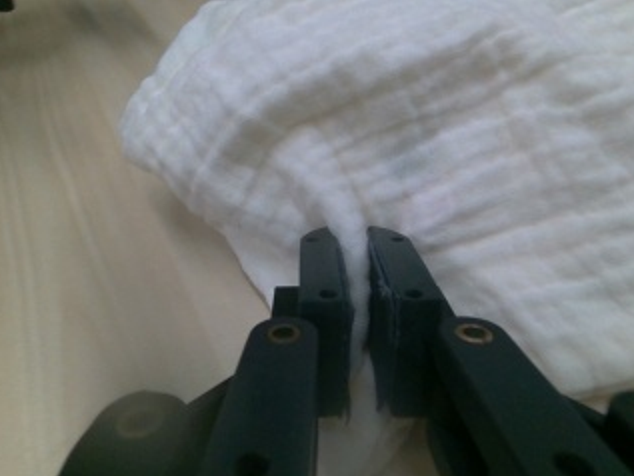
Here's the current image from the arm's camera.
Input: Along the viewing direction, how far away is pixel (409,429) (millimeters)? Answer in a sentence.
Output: I'd say 82 mm.
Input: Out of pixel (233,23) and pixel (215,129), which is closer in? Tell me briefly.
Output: Going with pixel (215,129).
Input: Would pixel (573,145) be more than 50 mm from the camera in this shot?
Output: yes
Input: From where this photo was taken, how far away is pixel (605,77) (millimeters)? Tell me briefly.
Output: 110 mm.
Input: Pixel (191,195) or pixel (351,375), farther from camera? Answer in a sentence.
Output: That would be pixel (191,195).
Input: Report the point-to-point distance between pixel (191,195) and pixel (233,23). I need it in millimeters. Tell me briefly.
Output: Roughly 65 mm.
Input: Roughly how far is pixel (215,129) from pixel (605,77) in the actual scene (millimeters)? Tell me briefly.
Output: Approximately 103 mm.
